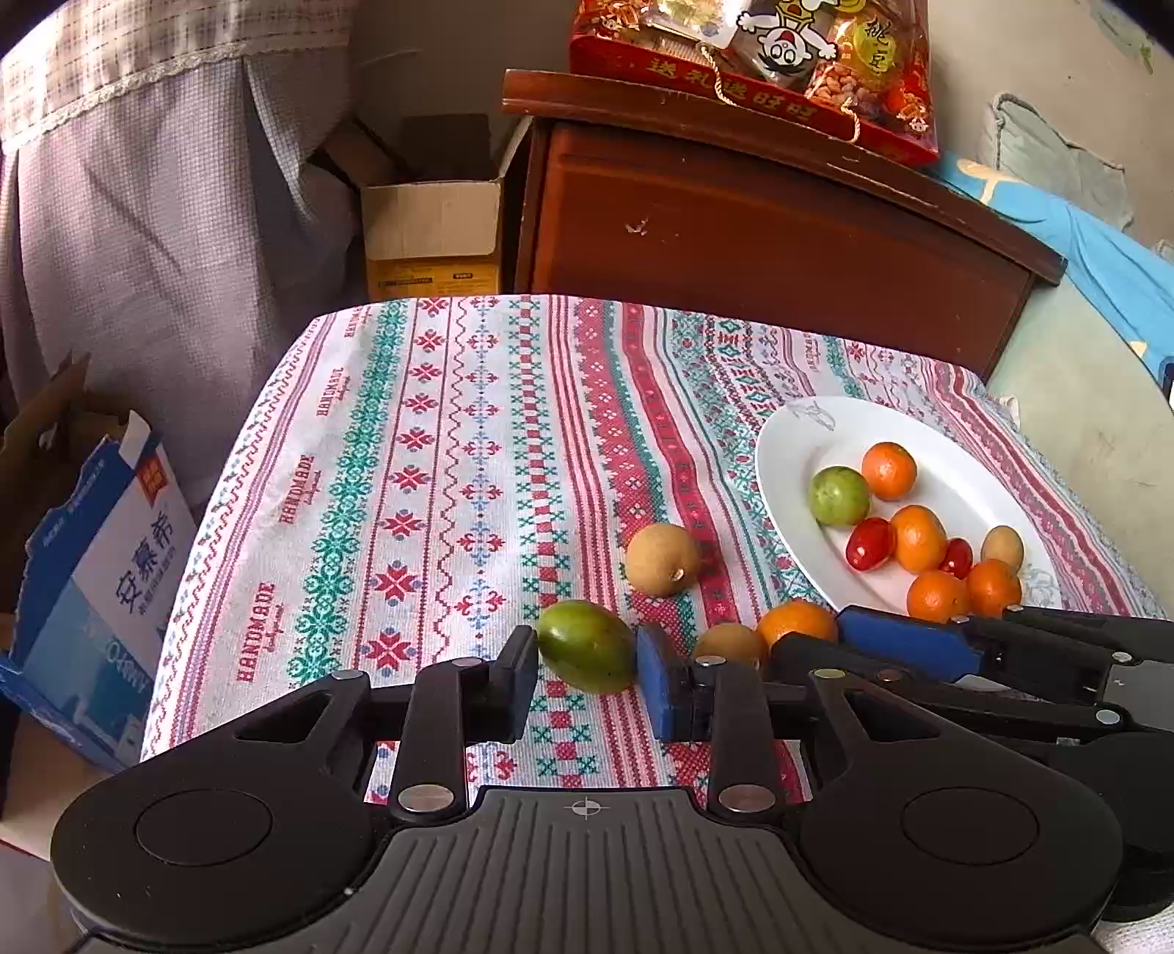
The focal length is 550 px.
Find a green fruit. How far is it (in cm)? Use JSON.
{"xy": [587, 646], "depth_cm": 14.9}
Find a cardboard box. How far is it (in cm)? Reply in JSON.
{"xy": [434, 227], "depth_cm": 42.6}
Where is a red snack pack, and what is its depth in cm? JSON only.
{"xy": [763, 66], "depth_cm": 38.6}
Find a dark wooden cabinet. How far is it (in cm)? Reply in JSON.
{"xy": [771, 219], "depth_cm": 32.8}
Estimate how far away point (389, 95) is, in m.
0.539
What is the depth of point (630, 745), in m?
0.166
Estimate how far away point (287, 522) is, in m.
0.201
